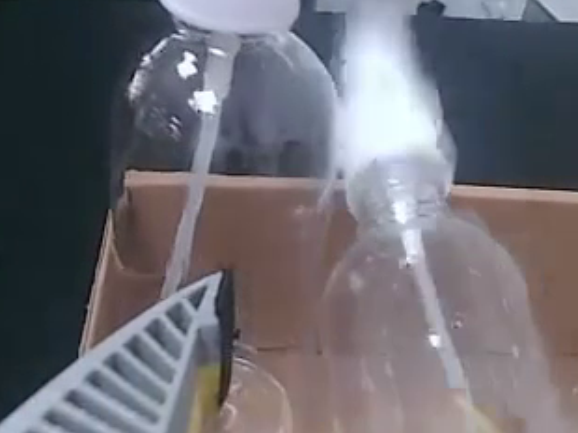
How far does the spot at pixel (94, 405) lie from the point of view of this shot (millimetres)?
I'd estimate 98 millimetres.
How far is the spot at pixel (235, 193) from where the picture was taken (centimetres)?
Close to 15.2 centimetres.
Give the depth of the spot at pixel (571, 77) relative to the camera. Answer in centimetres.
Estimated at 39.6 centimetres.
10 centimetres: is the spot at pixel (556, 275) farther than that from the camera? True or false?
True.
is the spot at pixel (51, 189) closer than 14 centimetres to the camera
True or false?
False.
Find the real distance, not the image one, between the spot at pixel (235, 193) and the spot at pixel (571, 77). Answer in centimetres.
approx 29.0 centimetres
